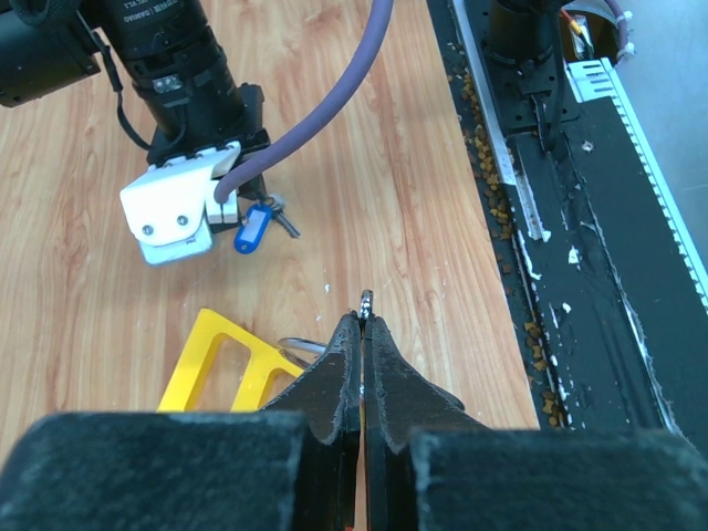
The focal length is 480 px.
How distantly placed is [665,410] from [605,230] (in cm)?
14.1

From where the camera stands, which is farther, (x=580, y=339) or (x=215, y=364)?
(x=215, y=364)

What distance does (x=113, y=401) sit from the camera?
0.373 metres

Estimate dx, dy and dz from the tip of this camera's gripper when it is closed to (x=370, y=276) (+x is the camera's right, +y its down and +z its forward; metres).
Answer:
(0.010, -0.010, 0.239)

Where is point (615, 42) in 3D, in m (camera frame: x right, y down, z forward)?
(0.255, -0.217, 0.457)

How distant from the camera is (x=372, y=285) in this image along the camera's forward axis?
1.260ft

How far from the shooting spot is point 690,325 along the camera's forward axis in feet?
1.098

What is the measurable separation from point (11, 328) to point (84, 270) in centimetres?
7.5

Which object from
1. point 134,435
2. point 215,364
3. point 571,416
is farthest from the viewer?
point 215,364

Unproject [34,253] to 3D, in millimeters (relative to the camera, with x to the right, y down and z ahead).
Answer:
(-292, -11, 443)

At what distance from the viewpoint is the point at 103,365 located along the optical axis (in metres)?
0.387

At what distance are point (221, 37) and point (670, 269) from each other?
500 millimetres

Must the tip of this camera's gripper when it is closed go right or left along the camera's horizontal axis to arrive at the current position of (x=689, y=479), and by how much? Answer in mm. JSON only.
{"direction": "right", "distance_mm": 20}

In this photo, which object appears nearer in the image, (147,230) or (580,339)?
(147,230)

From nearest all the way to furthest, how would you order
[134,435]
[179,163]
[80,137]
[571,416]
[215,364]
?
[134,435]
[179,163]
[571,416]
[215,364]
[80,137]

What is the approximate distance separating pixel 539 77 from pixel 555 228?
0.502 ft

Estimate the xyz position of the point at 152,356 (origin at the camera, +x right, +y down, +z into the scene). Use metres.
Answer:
(-0.161, 0.073, 0.384)

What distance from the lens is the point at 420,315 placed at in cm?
36.8

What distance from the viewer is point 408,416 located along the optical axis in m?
0.076

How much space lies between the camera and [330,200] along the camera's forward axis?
1.393ft

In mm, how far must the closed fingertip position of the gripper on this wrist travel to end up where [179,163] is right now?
203

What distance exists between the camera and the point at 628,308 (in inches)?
13.62

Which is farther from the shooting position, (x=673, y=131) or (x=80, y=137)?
(x=80, y=137)

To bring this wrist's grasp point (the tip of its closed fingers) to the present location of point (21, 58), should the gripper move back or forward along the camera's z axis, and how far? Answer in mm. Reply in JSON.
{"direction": "forward", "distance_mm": 94}

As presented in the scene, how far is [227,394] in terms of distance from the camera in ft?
1.188

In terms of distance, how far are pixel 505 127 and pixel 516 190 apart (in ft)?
0.213

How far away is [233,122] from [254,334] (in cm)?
16.3
